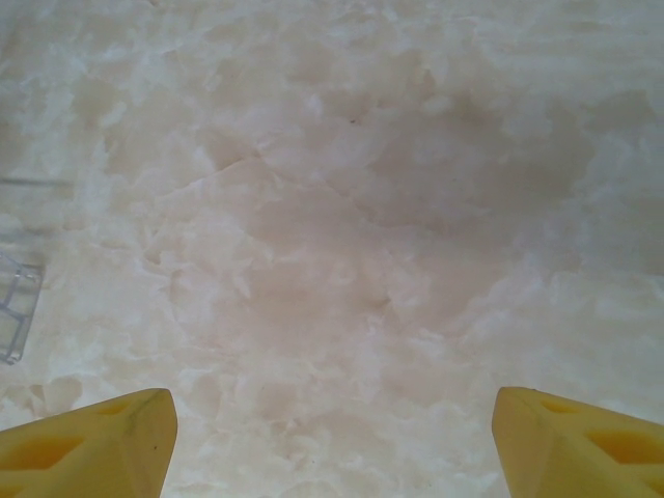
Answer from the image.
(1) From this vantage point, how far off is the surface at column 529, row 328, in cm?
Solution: 22cm
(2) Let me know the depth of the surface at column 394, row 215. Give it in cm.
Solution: 25cm
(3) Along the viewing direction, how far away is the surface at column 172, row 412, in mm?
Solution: 94mm
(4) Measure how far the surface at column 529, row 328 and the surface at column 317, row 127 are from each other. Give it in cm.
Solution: 18cm
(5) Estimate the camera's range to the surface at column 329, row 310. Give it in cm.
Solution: 24cm
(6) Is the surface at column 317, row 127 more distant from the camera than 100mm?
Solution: yep
